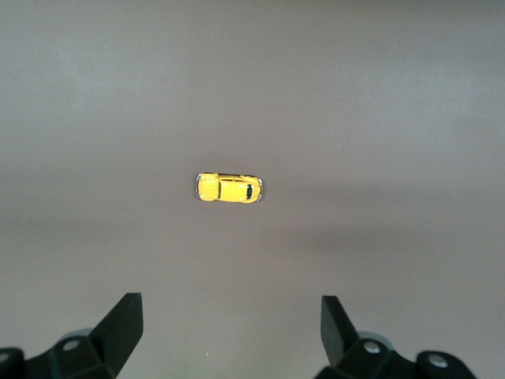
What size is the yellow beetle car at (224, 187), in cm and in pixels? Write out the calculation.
True span ≈ 11.1 cm
Edge pixels: (195, 186), (262, 189)
Span in pixels = sqrt((262 - 195)^2 + (189 - 186)^2) = 67 px
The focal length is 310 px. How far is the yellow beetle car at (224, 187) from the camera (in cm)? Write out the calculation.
Distance = focal length * true span / span in pixels = 310 * 11.1 / 67 = 51.4 cm
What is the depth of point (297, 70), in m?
0.495
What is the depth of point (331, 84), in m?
0.503
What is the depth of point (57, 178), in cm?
51.5
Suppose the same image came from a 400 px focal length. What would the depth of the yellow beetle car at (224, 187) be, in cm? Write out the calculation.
Distance = focal length * true span / span in pixels = 400 * 11.1 / 67 = 66.3 cm
